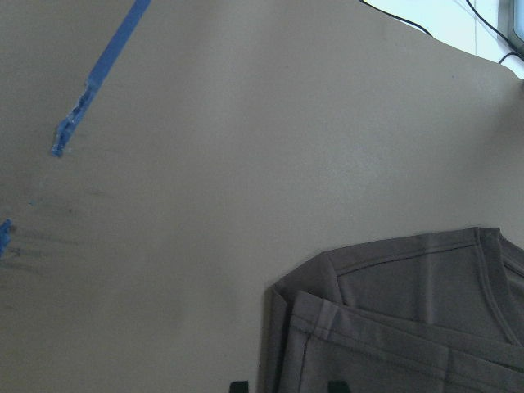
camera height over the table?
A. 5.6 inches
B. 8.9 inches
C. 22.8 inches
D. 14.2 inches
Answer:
B. 8.9 inches
